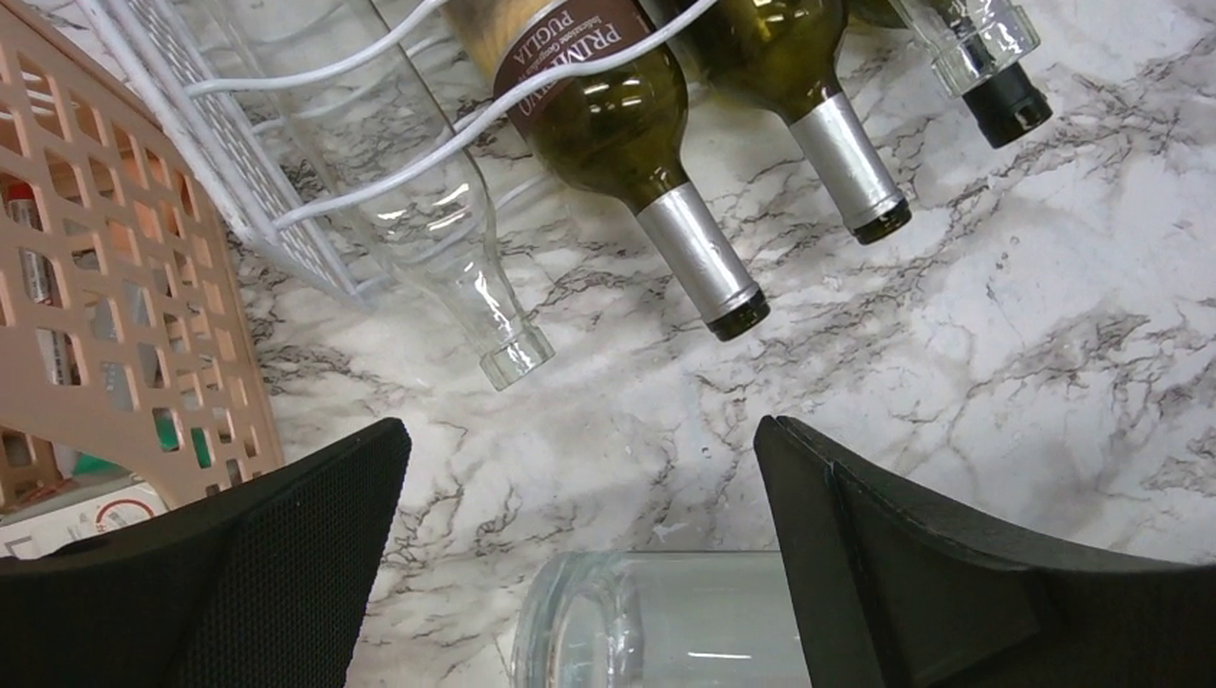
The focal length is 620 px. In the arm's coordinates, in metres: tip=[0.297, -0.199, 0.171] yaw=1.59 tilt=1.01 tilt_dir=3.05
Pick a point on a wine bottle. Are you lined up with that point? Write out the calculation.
Wine bottle: pixel (1007, 111)
Going straight down, the gripper lands at: (535, 430)
Gap right in the picture ~ 0.226 m
Gap up in the picture ~ 0.158 m
Picture right, in the arm's axes = (cos(yaw), sin(yaw)) = (cos(1.59), sin(1.59)) = (-0.019, 1.000)
Picture up, in the arm's axes = (-sin(yaw), cos(yaw)) = (-1.000, -0.019)
Move = gap right * picture right + gap up * picture up = 0.226 * (-0.019, 1.000) + 0.158 * (-1.000, -0.019) = (-0.162, 0.223) m
Target = tip + move = (0.297, -0.199) + (-0.162, 0.223) = (0.135, 0.024) m
Distance to move = sqrt((-0.162)**2 + 0.223**2) = 0.276 m
Lined up (within 0.02 m)? 0.276 >= 0.02, so no
